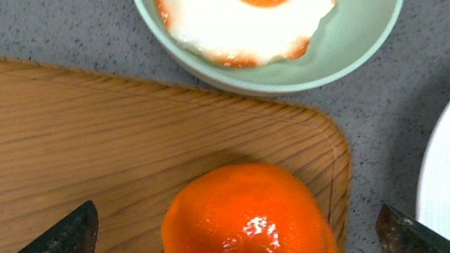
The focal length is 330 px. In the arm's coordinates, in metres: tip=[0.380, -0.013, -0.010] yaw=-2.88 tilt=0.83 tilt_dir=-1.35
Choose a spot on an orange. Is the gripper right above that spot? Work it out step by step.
Orange: at (250, 251)
Where the gripper would land: (226, 222)
Error right in the image ≈ 0.009 m
Error up in the image ≈ -0.011 m
Image right, in the arm's axes = (cos(yaw), sin(yaw)) = (cos(-2.88), sin(-2.88)) = (-0.966, -0.259)
Image up, in the arm's axes = (-sin(yaw), cos(yaw)) = (0.259, -0.966)
Move = error right × image right + error up × image up = 0.009 × (-0.966, -0.259) + (-0.011) × (0.259, -0.966) = (-0.012, 0.008) m
Target = tip + move = (0.380, -0.013) + (-0.012, 0.008) = (0.368, -0.005) m
Length of the move = √((-0.012)² + 0.008²) = 0.014 m
Lined up (within 0.02 m)? 0.014 < 0.02, so yes
